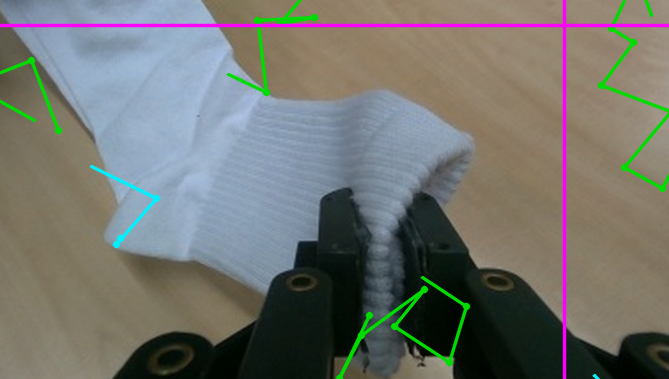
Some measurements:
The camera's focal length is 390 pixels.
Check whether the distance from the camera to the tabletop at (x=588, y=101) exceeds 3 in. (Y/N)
Y.

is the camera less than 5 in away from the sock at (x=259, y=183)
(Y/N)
N.

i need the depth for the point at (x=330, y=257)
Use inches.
Approx. 3.0 in.

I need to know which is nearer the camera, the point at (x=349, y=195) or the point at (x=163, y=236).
The point at (x=349, y=195).

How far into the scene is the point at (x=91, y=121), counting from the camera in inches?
Approx. 7.9 in.

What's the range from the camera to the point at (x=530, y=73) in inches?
Approx. 7.8 in.

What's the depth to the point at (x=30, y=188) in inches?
Approx. 8.1 in.

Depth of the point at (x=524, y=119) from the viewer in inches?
Approx. 7.3 in.

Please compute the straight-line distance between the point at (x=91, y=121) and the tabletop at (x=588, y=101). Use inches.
Approx. 9.9 in.

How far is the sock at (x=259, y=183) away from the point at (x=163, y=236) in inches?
Approx. 1.7 in.

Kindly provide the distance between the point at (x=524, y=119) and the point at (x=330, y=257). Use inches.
Approx. 6.0 in.

